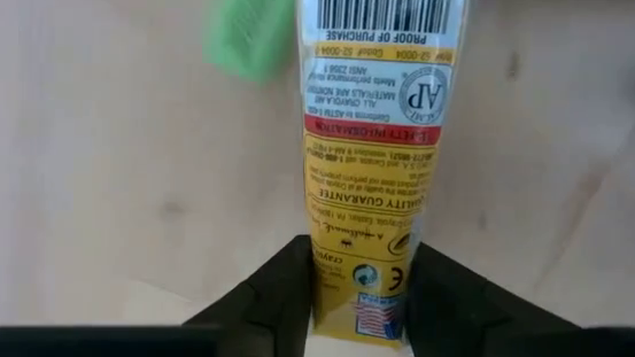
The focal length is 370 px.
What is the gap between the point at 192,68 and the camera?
12.6cm

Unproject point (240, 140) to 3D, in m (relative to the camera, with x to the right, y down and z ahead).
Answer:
(-0.027, -0.013, 0.131)

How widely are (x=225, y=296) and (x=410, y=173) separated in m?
0.04

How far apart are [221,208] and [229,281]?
32 millimetres

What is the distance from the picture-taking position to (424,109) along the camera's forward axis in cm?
7.2

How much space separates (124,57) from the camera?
5.05 inches

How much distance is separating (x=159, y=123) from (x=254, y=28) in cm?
5.2

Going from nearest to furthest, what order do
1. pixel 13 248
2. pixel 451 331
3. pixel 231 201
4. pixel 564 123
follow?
pixel 451 331 < pixel 564 123 < pixel 231 201 < pixel 13 248

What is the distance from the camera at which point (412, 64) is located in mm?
68

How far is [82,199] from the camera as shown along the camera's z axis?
148mm

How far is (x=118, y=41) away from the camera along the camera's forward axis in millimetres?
127

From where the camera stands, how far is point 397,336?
0.307ft

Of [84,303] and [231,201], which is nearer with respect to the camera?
[231,201]

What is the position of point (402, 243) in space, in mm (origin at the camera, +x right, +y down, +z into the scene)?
(19, 15, 84)

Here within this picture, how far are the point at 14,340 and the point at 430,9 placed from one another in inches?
2.85

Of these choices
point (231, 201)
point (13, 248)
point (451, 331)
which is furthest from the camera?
point (13, 248)

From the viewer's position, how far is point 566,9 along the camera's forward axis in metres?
0.10

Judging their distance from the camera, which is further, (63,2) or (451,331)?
(63,2)

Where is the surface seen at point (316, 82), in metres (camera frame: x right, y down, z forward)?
(0.000, -0.019, 0.075)

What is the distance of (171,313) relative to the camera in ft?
0.52

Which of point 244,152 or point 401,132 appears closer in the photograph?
point 401,132

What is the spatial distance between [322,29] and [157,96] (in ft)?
0.27
